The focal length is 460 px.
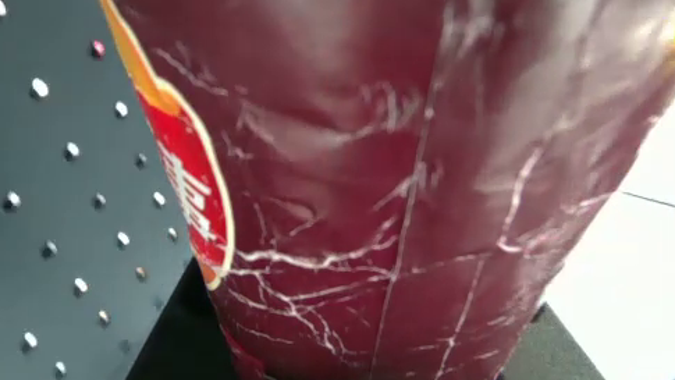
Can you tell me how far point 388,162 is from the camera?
44 millimetres

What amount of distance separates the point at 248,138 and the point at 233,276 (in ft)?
0.07

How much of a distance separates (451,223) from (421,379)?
1.21 inches

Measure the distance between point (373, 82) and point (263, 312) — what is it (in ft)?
0.12

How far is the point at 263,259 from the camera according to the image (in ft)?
0.18

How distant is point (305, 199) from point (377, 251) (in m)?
0.01

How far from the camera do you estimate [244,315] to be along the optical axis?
61mm

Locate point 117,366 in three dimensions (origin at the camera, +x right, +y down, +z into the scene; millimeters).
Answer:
(-99, 79, 195)

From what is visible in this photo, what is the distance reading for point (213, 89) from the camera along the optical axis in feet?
0.13

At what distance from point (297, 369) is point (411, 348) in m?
0.02

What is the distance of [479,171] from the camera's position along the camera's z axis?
4.5 centimetres

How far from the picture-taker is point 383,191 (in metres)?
0.05

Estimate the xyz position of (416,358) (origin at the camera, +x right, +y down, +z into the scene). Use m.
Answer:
(0.011, 0.024, 0.064)

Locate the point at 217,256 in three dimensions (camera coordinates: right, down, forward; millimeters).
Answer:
(-15, 8, 56)

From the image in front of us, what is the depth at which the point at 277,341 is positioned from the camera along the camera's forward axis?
0.06 meters

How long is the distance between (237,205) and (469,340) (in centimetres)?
3.7

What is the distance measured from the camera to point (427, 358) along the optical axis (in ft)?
0.21

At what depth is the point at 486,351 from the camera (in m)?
0.07
